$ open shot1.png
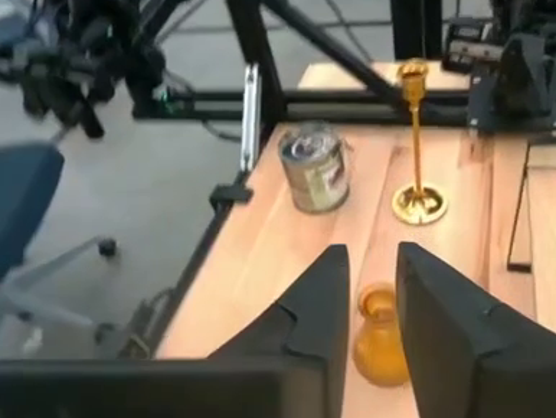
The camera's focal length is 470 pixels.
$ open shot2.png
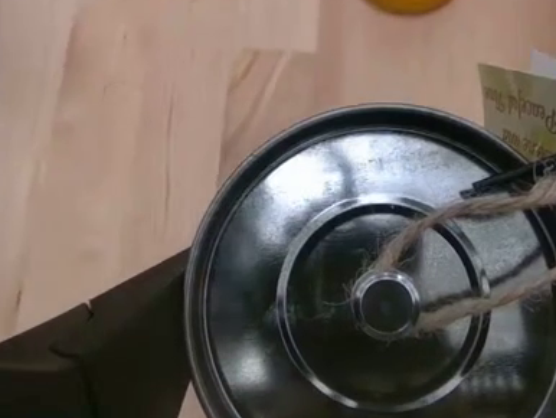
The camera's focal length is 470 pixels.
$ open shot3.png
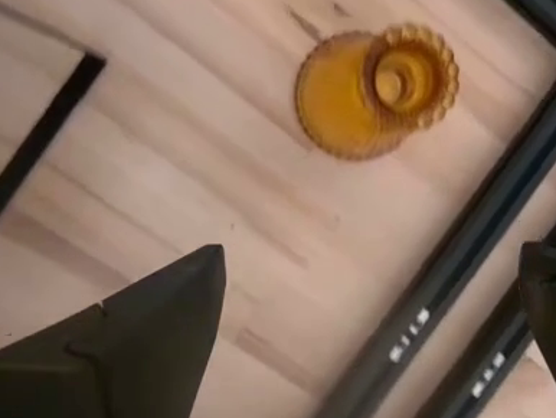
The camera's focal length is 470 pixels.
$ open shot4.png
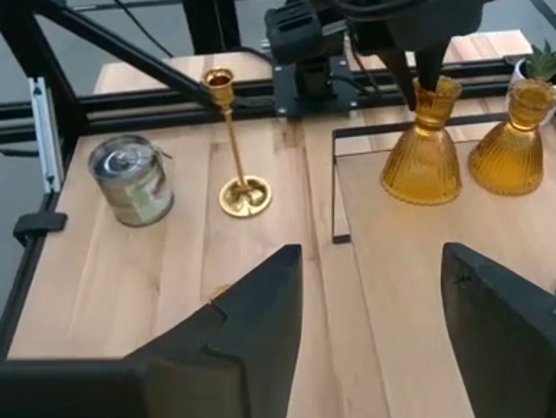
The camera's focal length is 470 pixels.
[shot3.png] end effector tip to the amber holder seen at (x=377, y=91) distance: 0.08 metres
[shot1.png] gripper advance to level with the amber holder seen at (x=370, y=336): 0.25 metres
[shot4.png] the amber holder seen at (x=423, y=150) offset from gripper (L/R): Right by 0.07 metres
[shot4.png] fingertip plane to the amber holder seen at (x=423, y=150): 0.29 metres
